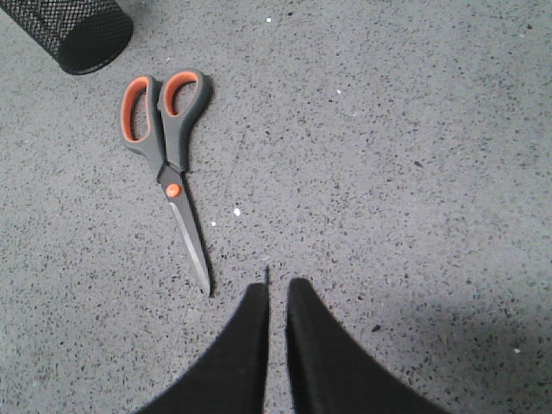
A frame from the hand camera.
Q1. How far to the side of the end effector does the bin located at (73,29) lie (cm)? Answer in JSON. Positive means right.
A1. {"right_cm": -18.0}

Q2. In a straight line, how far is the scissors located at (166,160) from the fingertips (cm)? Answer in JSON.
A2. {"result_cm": 21.5}

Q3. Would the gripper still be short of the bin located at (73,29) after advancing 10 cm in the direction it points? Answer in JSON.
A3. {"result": true}

